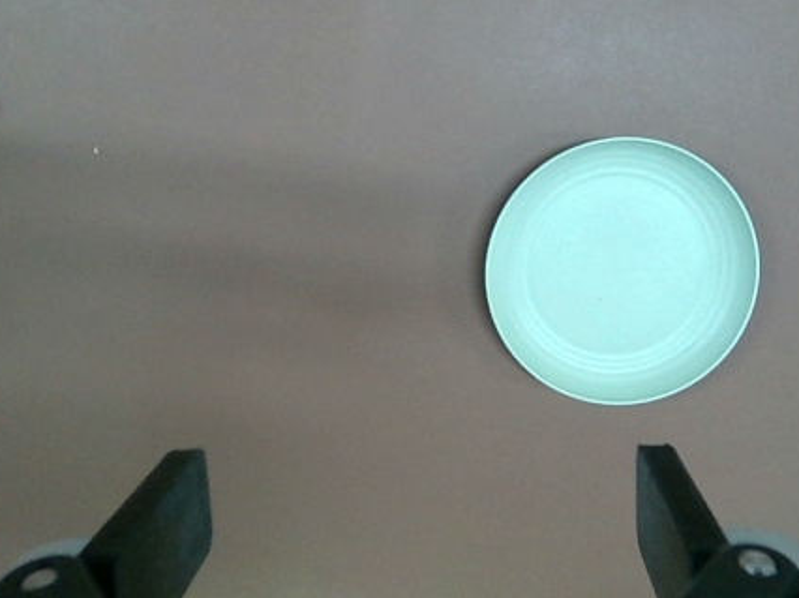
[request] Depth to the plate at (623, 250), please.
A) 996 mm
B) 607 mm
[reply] B
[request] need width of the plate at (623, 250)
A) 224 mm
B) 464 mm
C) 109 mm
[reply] A
